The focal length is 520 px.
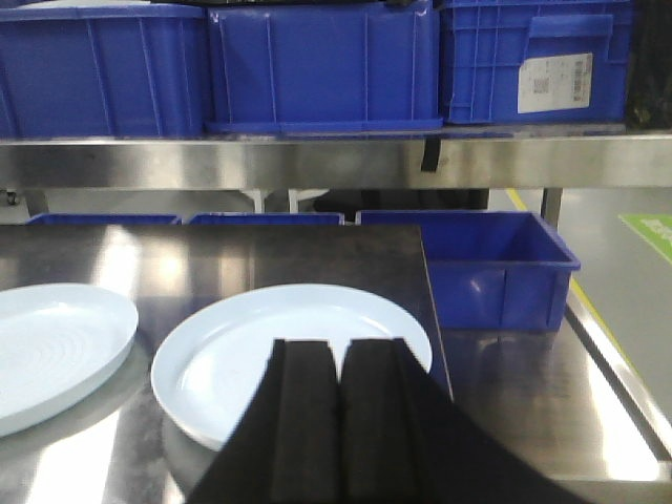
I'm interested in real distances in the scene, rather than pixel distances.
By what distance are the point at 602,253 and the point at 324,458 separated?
8.615 ft

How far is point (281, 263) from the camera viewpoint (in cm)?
53.2

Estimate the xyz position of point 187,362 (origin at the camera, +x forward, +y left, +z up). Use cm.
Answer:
(36.0, 10.3, -8.9)

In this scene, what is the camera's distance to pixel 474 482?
72 mm

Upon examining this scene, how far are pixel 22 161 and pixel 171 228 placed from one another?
0.186 m

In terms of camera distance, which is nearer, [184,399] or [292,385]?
[292,385]

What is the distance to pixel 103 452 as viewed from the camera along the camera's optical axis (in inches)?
11.75

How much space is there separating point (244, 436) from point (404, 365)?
0.114 feet

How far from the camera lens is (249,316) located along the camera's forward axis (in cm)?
41.1

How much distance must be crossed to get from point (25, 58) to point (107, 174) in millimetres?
199

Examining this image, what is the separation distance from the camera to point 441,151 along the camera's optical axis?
0.565m

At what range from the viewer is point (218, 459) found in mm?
79

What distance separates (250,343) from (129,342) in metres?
0.085

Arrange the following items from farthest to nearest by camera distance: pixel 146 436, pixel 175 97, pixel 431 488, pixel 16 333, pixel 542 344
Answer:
pixel 542 344
pixel 175 97
pixel 16 333
pixel 146 436
pixel 431 488

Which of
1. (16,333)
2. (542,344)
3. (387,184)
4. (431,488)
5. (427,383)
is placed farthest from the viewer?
(542,344)

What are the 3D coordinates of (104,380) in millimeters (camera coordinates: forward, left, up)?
(352, 156, -99)

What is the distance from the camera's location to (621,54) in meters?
0.675

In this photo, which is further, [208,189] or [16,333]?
[208,189]

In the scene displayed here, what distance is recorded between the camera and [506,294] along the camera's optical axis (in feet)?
3.139

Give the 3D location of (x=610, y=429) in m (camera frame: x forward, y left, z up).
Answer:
(0.886, -0.465, -0.332)

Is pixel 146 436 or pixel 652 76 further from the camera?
pixel 652 76

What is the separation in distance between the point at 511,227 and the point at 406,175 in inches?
22.40

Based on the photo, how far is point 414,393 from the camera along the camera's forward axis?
9.3 cm
